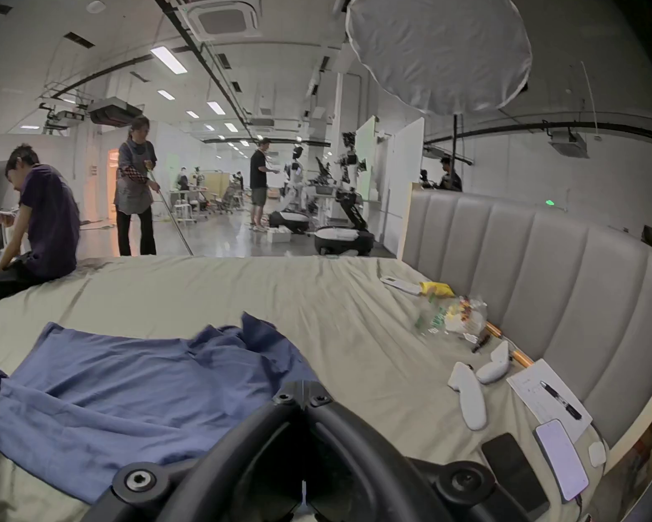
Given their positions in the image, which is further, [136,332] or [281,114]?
[281,114]

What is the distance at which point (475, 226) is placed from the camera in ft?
2.118

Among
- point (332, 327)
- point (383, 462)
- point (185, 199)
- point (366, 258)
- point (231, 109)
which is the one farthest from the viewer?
point (231, 109)

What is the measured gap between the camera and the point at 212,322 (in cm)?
46.9

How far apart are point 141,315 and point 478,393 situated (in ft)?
2.329

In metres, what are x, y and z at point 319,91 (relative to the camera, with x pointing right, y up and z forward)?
(-0.072, 5.050, 5.953)

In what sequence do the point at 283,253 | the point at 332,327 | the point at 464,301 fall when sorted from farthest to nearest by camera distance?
the point at 283,253, the point at 464,301, the point at 332,327

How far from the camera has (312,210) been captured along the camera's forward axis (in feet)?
14.816

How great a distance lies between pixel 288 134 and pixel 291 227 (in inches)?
177.10

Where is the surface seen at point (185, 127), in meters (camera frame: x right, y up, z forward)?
(-4.310, 4.359, 5.881)

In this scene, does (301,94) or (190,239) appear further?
(301,94)

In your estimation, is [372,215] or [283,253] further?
[372,215]

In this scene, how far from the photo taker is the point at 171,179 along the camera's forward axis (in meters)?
5.687

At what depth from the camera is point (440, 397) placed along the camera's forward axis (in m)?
0.325

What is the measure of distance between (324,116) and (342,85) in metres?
1.466

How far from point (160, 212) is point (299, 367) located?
701.2 cm

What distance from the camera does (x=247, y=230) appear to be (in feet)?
14.090

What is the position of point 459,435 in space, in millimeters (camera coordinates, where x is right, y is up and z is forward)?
(205, -247, 249)

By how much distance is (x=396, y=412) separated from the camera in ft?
0.969

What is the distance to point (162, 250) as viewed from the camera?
286.0cm

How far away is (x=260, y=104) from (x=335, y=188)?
581.5 centimetres

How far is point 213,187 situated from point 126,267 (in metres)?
6.109

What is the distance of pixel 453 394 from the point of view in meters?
0.331
